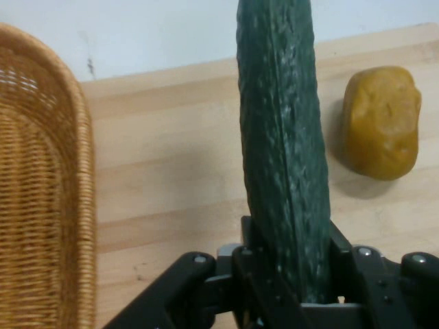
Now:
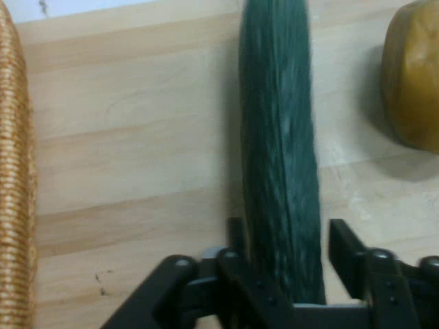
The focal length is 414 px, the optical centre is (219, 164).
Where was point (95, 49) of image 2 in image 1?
[132, 102]
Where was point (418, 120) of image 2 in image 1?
[362, 156]
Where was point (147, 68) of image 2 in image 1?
[171, 116]
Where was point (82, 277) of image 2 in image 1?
[126, 267]
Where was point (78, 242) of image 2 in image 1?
[123, 242]
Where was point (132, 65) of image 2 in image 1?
[159, 114]
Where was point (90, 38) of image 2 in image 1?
[129, 94]
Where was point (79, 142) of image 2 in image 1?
[122, 171]
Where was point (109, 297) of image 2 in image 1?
[144, 282]
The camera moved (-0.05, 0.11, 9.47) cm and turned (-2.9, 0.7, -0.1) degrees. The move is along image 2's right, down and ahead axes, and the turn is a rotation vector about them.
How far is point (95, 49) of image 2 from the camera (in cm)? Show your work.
Same point in image 1: (132, 102)
Lens distortion: small
With the camera's turn undone = (132, 102) rotated by (2.9, -0.7, 0.1) degrees = (126, 80)
Disparity in x = 126 - 95 = 31 px
Pixels from centre = 126 - 219 = -93 px
Depth = (focal length × move right - pixels from centre × move ahead) / disparity = (414 × (-0.05) - (-93) × 9.47) / 31 = (-20.7 - (-880.71)) / 31 = 860.01 / 31 = 27.7 cm
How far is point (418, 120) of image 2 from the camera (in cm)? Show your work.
Same point in image 1: (362, 156)
Lens distortion: small
With the camera's turn undone = (362, 156) rotated by (2.9, -0.7, 0.1) degrees = (357, 135)
Disparity in x = 357 - 418 = -61 px
Pixels from centre = 357 - 219 = 138 px
Depth = (focal length × move right - pixels from centre × move ahead) / disparity = (414 × (-0.05) - 138 × 9.47) / (-61) = (-20.7 - 1306.86) / (-61) = -1327.56 / (-61) = 21.8 cm
